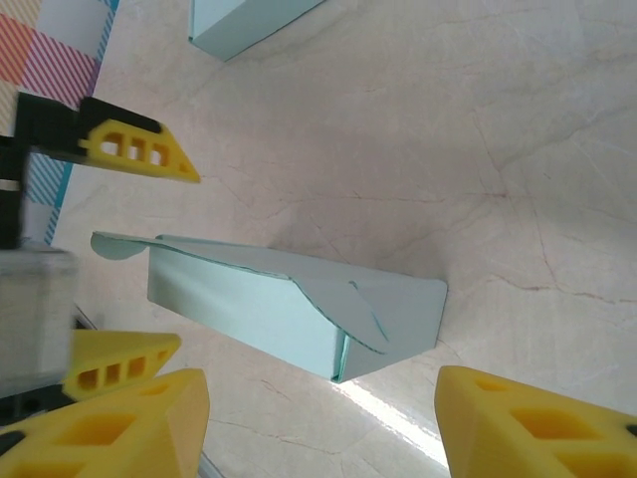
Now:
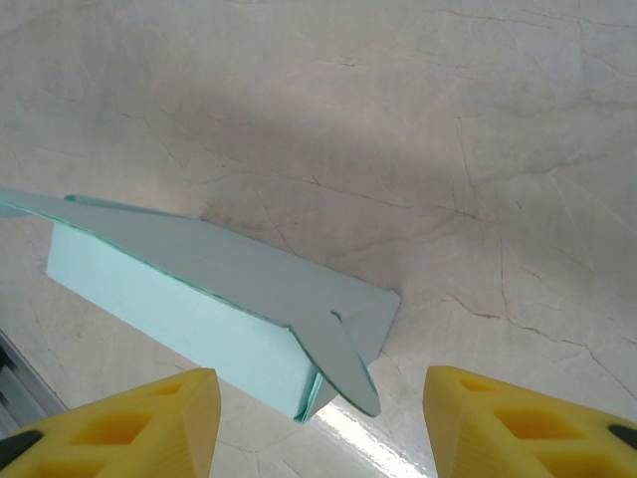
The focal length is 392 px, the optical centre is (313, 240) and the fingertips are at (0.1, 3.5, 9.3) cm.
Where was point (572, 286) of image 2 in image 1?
[619, 243]
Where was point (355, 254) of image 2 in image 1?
[400, 252]
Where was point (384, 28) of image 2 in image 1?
[395, 52]
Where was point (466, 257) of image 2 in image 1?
[503, 235]
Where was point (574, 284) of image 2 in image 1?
[621, 240]
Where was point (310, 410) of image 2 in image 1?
[343, 371]
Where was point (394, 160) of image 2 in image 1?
[422, 162]
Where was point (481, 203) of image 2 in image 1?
[509, 182]
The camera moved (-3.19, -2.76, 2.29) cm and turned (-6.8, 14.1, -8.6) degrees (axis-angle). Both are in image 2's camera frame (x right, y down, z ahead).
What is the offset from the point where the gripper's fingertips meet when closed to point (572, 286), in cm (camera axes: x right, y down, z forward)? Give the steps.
Same point in image 1: (619, 243)
Lens distortion: small
Without the rotation = (619, 243) rotated by (6.8, -14.1, 8.6) degrees = (487, 232)
Shift in x = 487 - 572 = -85 px
Pixels from centre = 487 - 313 = 174 px
Depth = (focal length * move right - pixels from centre * move ahead) / shift = (392 * (-3.19) - 174 * 2.29) / (-85) = (-1250.48 - 398.46) / (-85) = -1648.94 / (-85) = 19.4 cm
Right of the camera ≈ 13.0 cm
Down from the camera ≈ 2.3 cm
From the fingertips = (right, down, depth) - fingertips = (13.0, 2.3, 19.4) - (0.1, 3.5, 9.3) = (12.9, -1.2, 10.1) cm
Would closing now pinch that exact spot? no
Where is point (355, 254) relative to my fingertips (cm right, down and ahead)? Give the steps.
Same point in image 1: (400, 252)
Lens distortion: small
Without the rotation = (400, 252) rotated by (6.8, -14.1, 8.6) degrees = (303, 211)
Shift in x = 303 - 355 = -52 px
Pixels from centre = 303 - 313 = -10 px
Depth = (focal length * move right - pixels from centre * move ahead) / shift = (392 * (-3.19) - (-10) * 2.29) / (-52) = (-1250.48 - (-22.9)) / (-52) = -1227.58 / (-52) = 23.6 cm
Right of the camera = (x - centre x) * depth / focal length = (355 - 313) * 23.6 / 392 = 2.5 cm
Down from the camera = (y - centre y) * depth / focal length = (254 - 240) * 23.6 / 392 = 0.8 cm
From the fingertips = (right, down, depth) - fingertips = (2.5, 0.8, 23.6) - (0.1, 3.5, 9.3) = (2.4, -2.7, 14.3) cm
Would closing now pinch that exact spot? no
